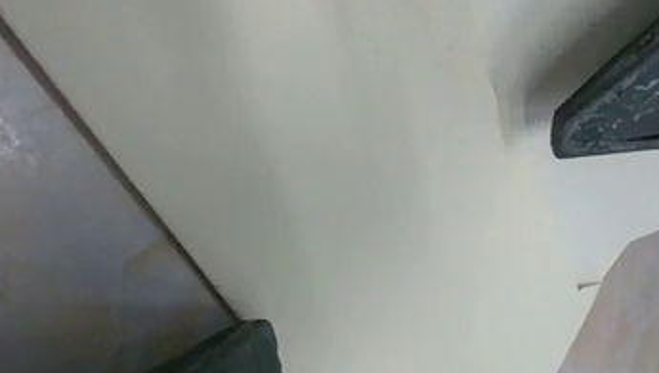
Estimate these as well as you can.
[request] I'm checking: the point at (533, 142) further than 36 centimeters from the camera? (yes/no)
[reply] No
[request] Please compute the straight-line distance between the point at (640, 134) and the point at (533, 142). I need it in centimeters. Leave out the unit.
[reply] 3.4
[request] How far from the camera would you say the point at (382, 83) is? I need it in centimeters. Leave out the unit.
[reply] 17.4
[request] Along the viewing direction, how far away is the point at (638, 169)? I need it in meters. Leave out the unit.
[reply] 0.262
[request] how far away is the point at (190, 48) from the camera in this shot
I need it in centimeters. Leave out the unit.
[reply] 13.9
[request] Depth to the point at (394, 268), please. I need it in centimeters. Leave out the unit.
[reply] 18.6
